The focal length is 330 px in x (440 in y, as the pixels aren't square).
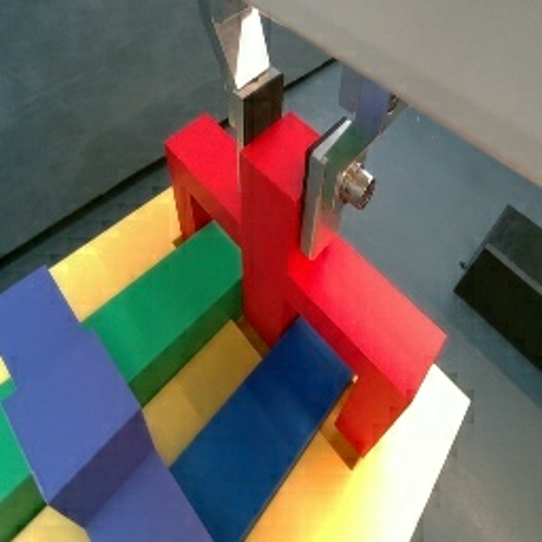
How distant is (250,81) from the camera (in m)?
0.128

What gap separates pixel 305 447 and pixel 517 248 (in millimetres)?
287

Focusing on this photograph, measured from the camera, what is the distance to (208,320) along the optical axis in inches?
7.43

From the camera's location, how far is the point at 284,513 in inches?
6.41

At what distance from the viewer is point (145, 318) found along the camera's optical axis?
0.173 metres

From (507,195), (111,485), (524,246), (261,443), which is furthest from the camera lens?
(507,195)

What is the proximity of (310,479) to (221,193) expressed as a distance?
119 mm

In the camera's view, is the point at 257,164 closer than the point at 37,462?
No

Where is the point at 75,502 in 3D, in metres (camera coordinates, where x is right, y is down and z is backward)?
(-0.059, 0.053, -0.102)

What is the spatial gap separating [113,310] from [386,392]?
137mm

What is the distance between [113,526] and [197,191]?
120 millimetres

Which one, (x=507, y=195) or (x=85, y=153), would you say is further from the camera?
(x=507, y=195)

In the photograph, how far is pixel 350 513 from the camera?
0.166 meters

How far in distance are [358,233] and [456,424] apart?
171mm

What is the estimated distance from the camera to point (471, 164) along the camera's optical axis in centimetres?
41.5

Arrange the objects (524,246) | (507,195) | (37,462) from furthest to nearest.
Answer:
(507,195) → (524,246) → (37,462)

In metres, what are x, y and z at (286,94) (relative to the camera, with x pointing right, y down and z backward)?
(0.030, -0.179, -0.441)

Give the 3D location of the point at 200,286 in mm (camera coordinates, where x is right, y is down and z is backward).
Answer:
(-36, 6, -187)

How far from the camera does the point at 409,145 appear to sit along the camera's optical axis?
16.49 inches

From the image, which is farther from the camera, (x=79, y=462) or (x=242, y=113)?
(x=242, y=113)

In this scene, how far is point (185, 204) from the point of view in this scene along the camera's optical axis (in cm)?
20.6

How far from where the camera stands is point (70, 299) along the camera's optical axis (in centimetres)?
20.3

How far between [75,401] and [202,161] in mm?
108
